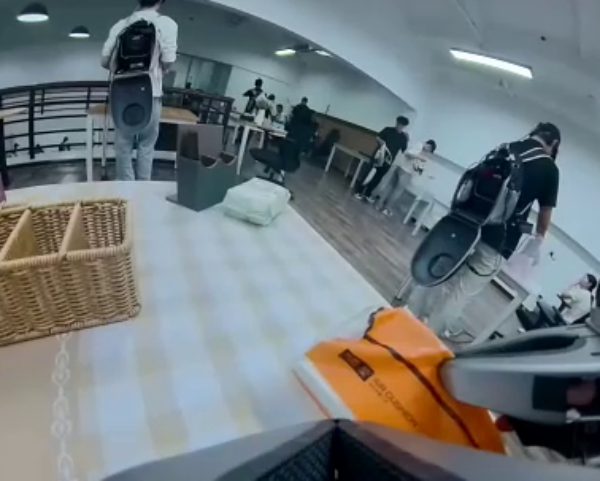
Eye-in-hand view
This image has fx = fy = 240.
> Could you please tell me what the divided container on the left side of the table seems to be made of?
It seems to be made of woven wicker or a similar material.
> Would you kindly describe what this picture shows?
A table with a pale checked covering holds a divided basket, a dark grey holder and soft packets, while several people stand at other tables in a large room, some wearing backpack-like equipment.
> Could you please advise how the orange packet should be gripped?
Gently, without squeezing hard.
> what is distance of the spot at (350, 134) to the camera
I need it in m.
Somewhere near 5.3 meters.
